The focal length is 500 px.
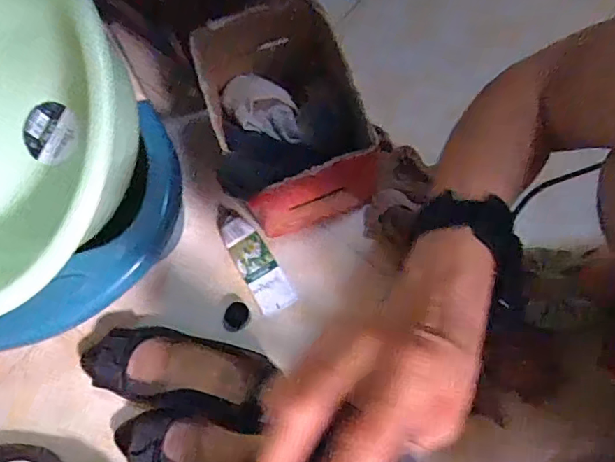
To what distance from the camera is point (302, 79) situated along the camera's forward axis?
642 millimetres

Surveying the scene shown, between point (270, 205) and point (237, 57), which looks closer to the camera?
point (270, 205)

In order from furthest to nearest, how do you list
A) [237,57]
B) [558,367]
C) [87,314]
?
[237,57] → [558,367] → [87,314]

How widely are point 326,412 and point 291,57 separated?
49.7 cm

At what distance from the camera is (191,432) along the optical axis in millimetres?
580

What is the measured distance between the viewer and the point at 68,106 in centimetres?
54.6

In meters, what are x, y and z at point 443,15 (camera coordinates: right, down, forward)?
(0.199, -0.316, 0.726)

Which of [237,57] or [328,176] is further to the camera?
[237,57]

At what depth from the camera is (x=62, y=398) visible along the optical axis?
61.9 cm

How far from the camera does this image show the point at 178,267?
0.658 meters

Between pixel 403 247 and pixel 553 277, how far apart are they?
174mm

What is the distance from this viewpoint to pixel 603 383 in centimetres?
55.3

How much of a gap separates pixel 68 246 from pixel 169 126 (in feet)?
0.895

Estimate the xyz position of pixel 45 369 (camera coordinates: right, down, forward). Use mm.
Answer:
(-317, 167, 625)

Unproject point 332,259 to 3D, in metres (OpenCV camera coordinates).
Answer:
(0.032, 0.036, 0.646)

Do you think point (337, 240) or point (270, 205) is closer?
point (270, 205)

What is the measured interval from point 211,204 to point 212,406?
0.246m

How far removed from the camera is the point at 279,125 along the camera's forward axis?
0.580 m

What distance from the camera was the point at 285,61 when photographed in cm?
61.7

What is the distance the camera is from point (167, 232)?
1.846ft

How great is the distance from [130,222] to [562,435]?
543 millimetres

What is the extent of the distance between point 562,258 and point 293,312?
320mm

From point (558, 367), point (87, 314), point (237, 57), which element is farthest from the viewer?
point (237, 57)
